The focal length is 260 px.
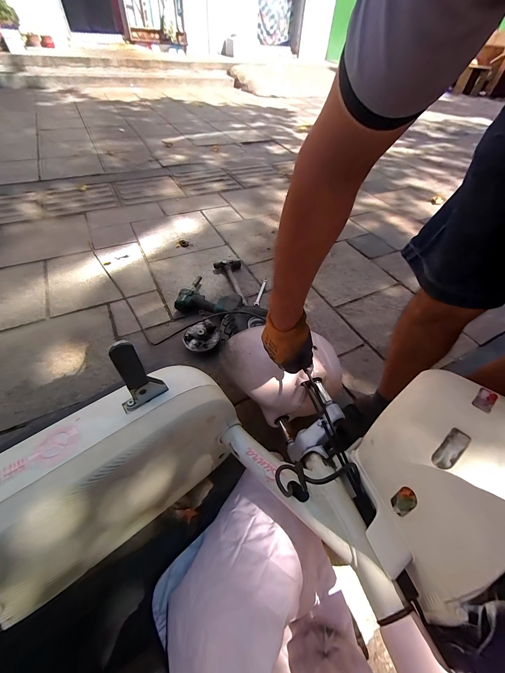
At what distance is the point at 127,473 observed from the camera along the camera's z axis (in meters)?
0.423

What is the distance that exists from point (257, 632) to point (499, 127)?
2.593ft

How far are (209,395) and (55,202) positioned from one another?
176.6 centimetres

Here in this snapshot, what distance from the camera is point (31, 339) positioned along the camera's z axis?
908mm

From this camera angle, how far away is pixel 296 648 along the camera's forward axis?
16.94 inches

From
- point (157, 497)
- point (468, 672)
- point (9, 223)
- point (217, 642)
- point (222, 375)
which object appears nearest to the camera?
point (468, 672)

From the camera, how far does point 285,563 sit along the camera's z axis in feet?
1.453

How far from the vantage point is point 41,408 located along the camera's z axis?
74.8cm

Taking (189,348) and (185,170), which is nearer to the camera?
(189,348)

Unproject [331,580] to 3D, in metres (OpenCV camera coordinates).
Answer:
(0.152, 0.468, 0.496)

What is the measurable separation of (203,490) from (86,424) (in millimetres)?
343

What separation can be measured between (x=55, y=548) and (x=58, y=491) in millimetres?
122

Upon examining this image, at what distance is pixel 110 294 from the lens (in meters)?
1.049

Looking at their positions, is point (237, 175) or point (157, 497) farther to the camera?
point (237, 175)

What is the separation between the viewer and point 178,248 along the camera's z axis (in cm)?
128.7

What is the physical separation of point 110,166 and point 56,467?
2.311m

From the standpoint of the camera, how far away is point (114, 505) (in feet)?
1.438

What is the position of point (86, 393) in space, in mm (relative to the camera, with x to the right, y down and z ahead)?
(-511, 176, 799)

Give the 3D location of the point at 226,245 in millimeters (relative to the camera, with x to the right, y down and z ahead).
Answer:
(-135, -474, 1344)

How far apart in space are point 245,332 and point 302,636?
56.4 cm

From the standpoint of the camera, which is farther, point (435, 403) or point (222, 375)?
point (222, 375)

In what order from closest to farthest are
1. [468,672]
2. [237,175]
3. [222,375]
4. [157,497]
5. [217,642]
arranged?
[468,672] < [217,642] < [157,497] < [222,375] < [237,175]

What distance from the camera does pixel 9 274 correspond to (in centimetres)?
107.9
